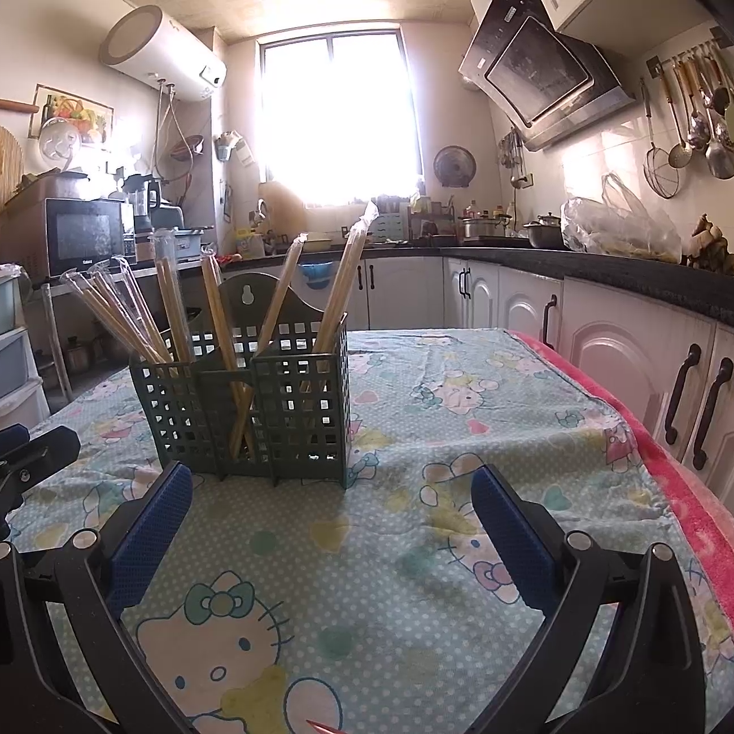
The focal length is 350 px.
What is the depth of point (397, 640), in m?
0.13
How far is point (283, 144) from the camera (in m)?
2.12
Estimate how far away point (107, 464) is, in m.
0.30
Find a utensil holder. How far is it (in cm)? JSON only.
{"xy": [298, 411], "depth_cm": 24.8}
